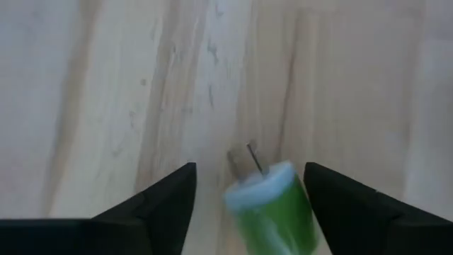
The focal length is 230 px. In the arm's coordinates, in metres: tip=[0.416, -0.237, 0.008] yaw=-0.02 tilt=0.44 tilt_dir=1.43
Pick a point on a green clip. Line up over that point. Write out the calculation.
Green clip: pixel (272, 208)
Where the gripper would land: (249, 169)
Gap right in the picture: about 0.007 m
Gap up in the picture: about -0.015 m
Picture right, in the arm's axes = (cos(yaw), sin(yaw)) = (cos(-0.02), sin(-0.02)) = (1.000, -0.020)
Picture up, in the arm's axes = (-sin(yaw), cos(yaw)) = (0.020, 1.000)
Move = gap right * picture right + gap up * picture up = 0.007 * (1.000, -0.020) + (-0.015) * (0.020, 1.000) = (0.007, -0.015) m
Goal = tip + move = (0.416, -0.237) + (0.007, -0.015) = (0.423, -0.252) m
Length of the move = sqrt(0.007^2 + (-0.015)^2) = 0.017 m
Lined up to begin with (within 0.02 m)? 0.017 < 0.02, so yes
